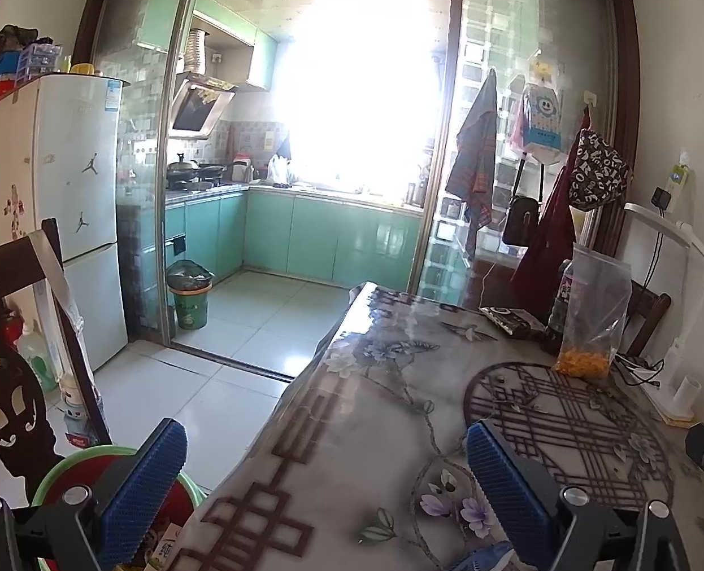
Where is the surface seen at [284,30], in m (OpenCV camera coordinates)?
(-0.562, -2.415, 2.562)

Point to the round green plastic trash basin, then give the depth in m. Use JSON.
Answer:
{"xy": [61, 469], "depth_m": 0.288}

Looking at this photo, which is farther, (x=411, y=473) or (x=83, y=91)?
(x=83, y=91)

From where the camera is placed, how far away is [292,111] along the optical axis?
3035 mm

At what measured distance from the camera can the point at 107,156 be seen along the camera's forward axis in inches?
49.20

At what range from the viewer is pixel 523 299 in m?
1.177

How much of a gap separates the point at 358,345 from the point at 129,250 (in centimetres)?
162.3

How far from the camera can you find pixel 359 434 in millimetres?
392

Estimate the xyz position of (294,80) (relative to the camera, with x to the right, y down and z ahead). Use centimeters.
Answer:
(-51.8, -202.2, 294.4)

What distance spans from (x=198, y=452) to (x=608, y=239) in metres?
1.797

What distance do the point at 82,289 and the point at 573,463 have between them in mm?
1825

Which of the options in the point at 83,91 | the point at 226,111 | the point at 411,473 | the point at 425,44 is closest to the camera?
the point at 411,473

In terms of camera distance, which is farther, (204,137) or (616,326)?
(204,137)

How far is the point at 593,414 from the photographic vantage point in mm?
486

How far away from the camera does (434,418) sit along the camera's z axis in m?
0.441

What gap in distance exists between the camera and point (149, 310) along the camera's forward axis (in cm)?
171.9

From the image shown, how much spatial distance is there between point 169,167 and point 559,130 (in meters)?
2.379

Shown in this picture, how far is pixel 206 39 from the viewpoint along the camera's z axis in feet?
7.119
